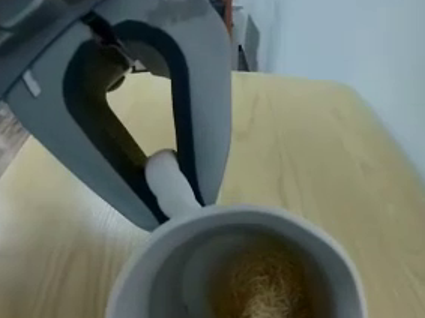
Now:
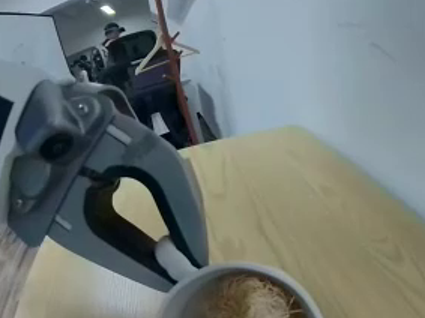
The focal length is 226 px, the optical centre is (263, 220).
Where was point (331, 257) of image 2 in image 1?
[352, 249]
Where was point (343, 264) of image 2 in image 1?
[363, 263]
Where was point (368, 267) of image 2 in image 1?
[390, 276]
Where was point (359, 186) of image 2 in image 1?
[402, 178]
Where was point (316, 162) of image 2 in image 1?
[361, 133]
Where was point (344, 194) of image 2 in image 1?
[385, 180]
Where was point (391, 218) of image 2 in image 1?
out of view
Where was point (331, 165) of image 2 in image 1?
[377, 142]
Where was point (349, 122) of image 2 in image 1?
[414, 102]
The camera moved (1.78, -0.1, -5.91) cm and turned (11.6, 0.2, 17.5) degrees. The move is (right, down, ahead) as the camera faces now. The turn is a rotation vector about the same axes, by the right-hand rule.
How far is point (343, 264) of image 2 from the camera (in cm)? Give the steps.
Same point in image 1: (363, 263)
Lens distortion: too large to triangulate
Depth by eye ≈ 26.1 cm
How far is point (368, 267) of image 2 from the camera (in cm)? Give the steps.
Same point in image 1: (390, 276)
Lens distortion: too large to triangulate
Depth by eye ≈ 25.4 cm
